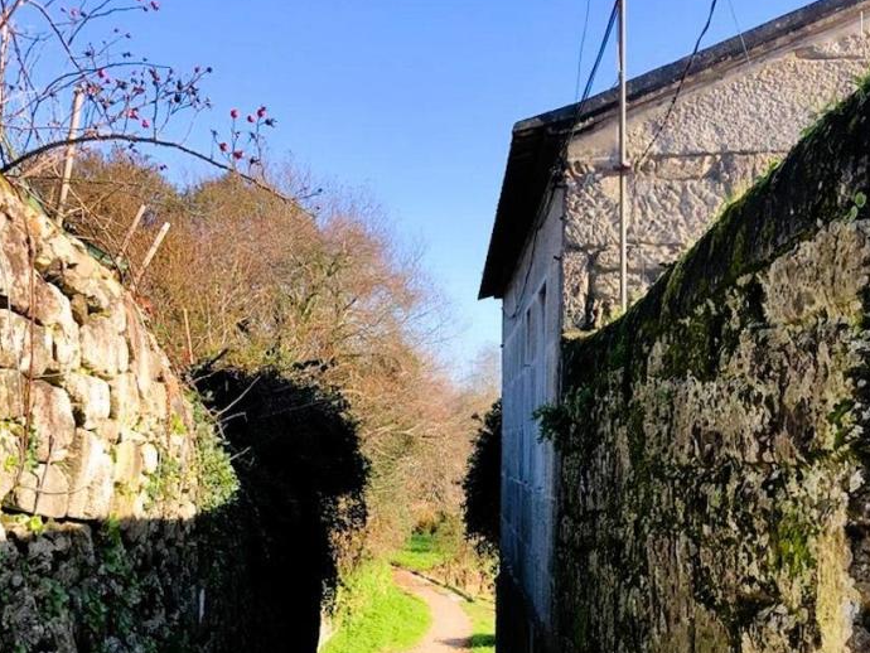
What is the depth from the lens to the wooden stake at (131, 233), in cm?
546.5
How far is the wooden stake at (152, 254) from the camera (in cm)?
582.0
